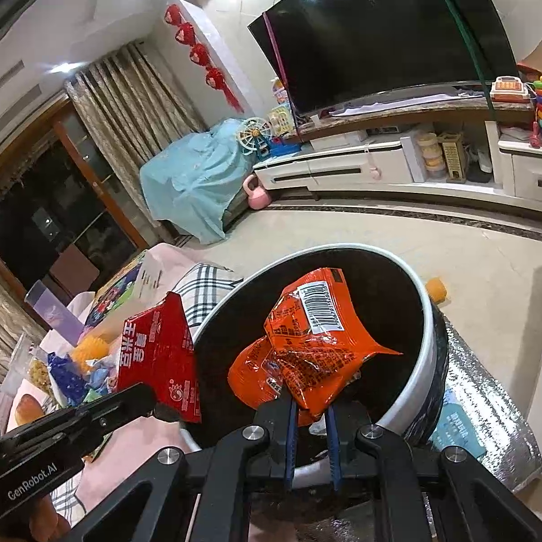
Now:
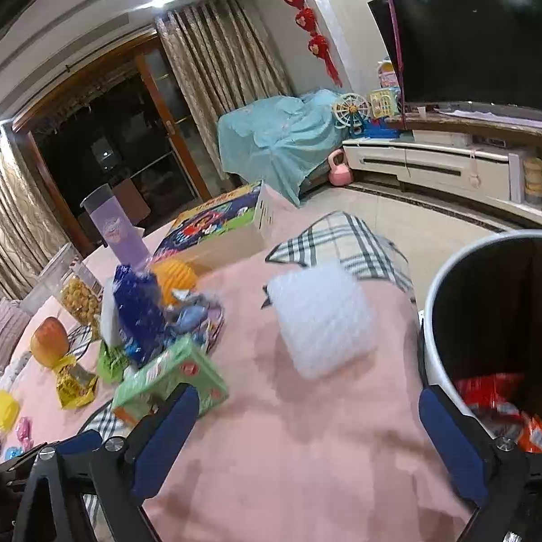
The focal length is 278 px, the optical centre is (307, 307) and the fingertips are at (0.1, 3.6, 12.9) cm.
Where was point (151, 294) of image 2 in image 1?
[70, 369]
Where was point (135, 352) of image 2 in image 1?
[73, 405]
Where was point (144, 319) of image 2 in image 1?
[71, 384]
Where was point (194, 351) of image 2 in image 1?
[92, 399]
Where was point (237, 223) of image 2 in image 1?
[124, 297]
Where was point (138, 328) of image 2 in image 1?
[70, 391]
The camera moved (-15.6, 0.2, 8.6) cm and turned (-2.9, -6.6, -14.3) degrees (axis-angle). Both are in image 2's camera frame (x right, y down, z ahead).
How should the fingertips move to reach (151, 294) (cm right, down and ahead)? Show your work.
Same point in image 1: (70, 369)
Lens distortion: too large to triangulate
Estimated depth ≈ 20.7 cm
Right of the camera ≈ -13.1 cm
Down from the camera ≈ -1.0 cm
Offset = (right, down, depth) - fingertips = (-13.1, -1.0, 20.7) - (0.1, 3.6, 12.9) = (-13.2, -4.6, 7.8) cm
Would the fingertips close on that exact spot? no
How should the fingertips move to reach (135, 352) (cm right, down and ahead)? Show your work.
Same point in image 1: (73, 405)
Lens distortion: too large to triangulate
Estimated depth ≈ 22.7 cm
Right of the camera ≈ -16.5 cm
Down from the camera ≈ 4.3 cm
Offset = (right, down, depth) - fingertips = (-16.5, 4.3, 22.7) - (0.1, 3.6, 12.9) = (-16.6, 0.7, 9.8) cm
Would the fingertips close on that exact spot? no
